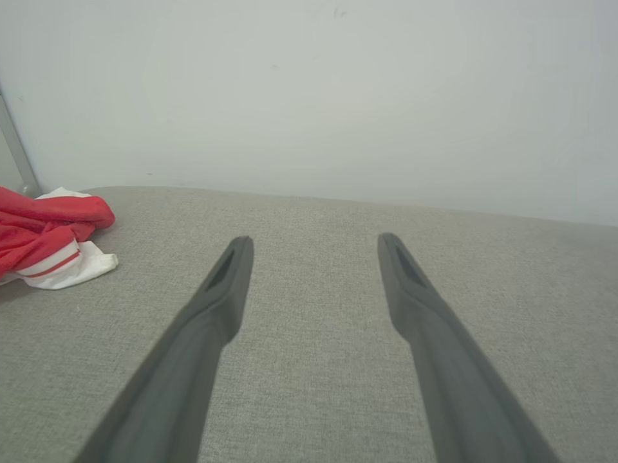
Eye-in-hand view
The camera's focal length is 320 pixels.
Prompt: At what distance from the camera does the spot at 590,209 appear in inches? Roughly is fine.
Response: Roughly 25 inches.

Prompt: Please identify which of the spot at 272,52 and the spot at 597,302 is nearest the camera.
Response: The spot at 597,302.

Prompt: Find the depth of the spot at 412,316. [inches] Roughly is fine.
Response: Roughly 3 inches.

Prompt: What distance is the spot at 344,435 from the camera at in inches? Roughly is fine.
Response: Roughly 8 inches.

